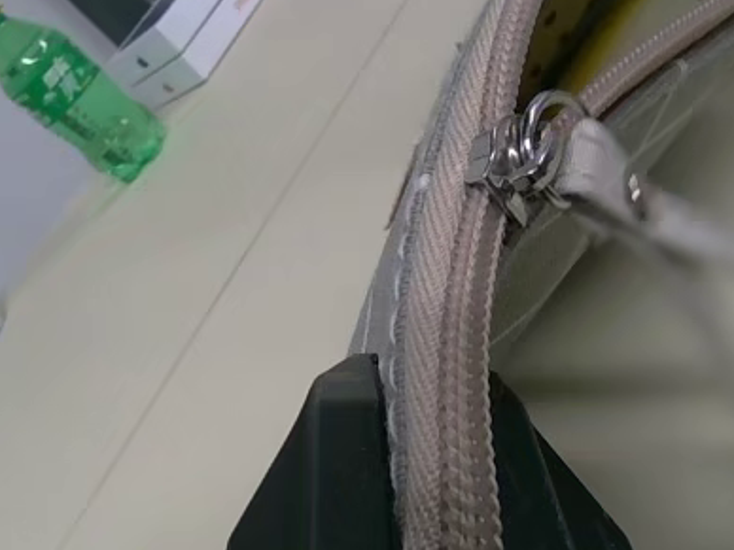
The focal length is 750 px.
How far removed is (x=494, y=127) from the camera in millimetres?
82

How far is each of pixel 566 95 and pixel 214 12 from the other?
554 mm

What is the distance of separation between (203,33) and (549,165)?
21.69 inches

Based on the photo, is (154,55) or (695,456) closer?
(695,456)

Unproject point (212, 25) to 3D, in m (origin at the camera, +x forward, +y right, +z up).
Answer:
(0.583, -0.120, 0.193)

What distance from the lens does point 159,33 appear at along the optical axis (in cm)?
55.9

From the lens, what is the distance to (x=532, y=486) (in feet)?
0.216

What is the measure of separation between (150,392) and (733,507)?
241 millimetres

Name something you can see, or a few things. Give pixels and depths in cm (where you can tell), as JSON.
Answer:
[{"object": "zipper slider", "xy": [528, 159], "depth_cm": 7.7}, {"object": "yellow highlighter", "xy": [636, 19]}]

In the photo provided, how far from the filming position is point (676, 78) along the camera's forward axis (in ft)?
0.360

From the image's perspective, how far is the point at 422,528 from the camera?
0.061 m

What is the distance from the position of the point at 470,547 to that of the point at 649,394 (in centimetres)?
9.2

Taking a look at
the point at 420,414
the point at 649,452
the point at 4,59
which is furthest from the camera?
the point at 4,59

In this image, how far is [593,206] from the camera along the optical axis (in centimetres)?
7.5

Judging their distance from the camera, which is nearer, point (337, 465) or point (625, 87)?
point (337, 465)

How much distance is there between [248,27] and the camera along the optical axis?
59.3 cm

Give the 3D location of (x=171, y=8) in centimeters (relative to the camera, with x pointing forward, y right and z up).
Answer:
(56.5, -14.8, 20.0)

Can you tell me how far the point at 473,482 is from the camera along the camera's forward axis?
0.207ft
